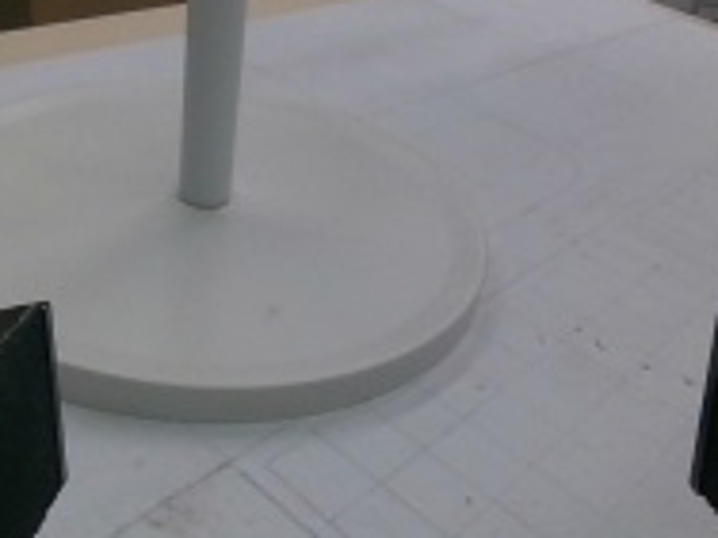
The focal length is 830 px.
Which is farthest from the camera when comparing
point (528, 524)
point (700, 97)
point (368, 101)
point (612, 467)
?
point (700, 97)

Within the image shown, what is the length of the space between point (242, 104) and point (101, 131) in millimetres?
74

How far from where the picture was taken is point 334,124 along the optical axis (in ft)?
1.25

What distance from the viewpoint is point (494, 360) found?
0.887 ft

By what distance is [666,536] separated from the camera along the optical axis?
8.61 inches

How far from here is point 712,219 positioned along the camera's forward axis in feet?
1.31

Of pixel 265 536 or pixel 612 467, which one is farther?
pixel 612 467

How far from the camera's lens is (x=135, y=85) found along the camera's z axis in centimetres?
37.6

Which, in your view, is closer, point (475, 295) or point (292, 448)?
point (292, 448)

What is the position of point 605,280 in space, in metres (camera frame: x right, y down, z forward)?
(0.095, 0.005, 0.331)

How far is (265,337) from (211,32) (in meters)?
0.10

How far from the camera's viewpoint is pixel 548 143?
17.55 inches

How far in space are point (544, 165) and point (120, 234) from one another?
0.747 ft

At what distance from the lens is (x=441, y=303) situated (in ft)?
0.90

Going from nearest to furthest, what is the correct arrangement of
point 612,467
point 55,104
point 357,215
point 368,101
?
point 612,467 < point 357,215 < point 55,104 < point 368,101

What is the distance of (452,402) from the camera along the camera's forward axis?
0.25 metres

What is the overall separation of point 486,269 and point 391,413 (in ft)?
0.26

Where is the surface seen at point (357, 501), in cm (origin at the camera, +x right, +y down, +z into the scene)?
(-0.1, 5.9, 20.8)

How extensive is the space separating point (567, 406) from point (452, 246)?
0.08 metres

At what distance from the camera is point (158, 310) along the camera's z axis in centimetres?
24.1

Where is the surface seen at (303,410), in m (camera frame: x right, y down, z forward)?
(-0.016, 0.040, 0.230)

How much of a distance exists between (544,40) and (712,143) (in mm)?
172

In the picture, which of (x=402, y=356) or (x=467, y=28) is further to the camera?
(x=467, y=28)
